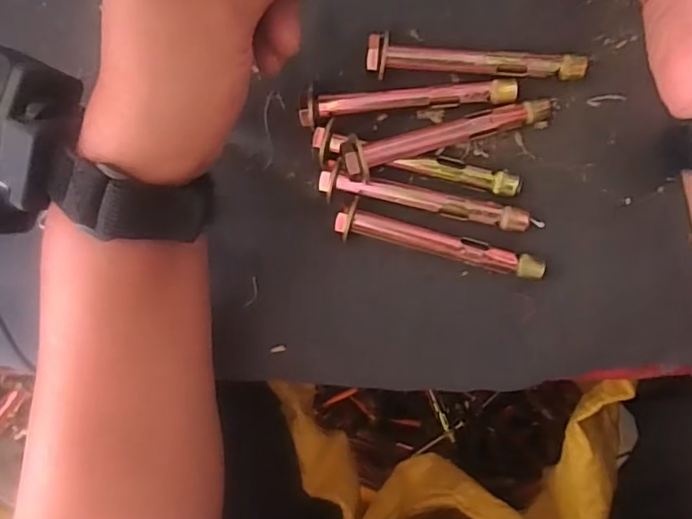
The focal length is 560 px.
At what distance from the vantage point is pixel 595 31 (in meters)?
0.279

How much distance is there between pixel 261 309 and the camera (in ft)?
0.973

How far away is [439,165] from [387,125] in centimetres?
3.5

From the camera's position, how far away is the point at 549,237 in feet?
0.914

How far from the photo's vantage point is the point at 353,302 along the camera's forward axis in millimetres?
298

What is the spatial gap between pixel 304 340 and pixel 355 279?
42mm

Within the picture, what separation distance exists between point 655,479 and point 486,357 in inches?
7.47

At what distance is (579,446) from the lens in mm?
363

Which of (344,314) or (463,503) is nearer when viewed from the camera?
(344,314)

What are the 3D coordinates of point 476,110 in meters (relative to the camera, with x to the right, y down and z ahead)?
(0.064, -0.073, 0.278)

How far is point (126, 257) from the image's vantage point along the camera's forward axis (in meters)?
0.209

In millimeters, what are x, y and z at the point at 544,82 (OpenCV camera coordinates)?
(99, -88, 282)

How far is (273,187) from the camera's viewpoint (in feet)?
0.981

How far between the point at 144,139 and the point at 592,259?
209mm

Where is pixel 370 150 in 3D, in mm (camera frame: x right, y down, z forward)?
(12, -53, 274)

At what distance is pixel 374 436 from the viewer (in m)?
0.567

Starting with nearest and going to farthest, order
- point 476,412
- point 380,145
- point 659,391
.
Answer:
point 380,145 → point 659,391 → point 476,412

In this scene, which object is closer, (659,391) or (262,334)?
(262,334)

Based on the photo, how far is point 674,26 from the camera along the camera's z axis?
0.219 meters

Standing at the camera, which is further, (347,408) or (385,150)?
(347,408)

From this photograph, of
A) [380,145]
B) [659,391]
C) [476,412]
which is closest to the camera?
[380,145]

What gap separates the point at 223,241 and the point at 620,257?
0.648 feet

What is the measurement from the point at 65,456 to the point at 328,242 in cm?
15.6
